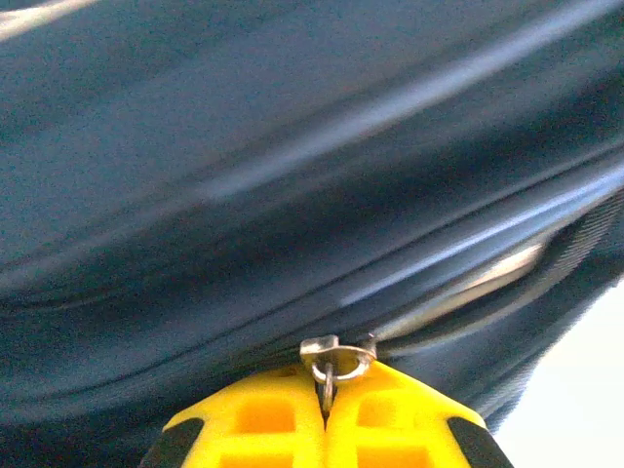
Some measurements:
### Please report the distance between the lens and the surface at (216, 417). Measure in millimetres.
~63 millimetres.

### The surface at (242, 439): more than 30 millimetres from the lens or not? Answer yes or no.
Yes.

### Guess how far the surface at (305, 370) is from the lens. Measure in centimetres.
~8.1 centimetres.

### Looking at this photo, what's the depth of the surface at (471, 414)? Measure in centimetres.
~6.3 centimetres.

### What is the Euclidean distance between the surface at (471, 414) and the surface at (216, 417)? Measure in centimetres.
~4.2 centimetres.

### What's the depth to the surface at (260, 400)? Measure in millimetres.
~70 millimetres.

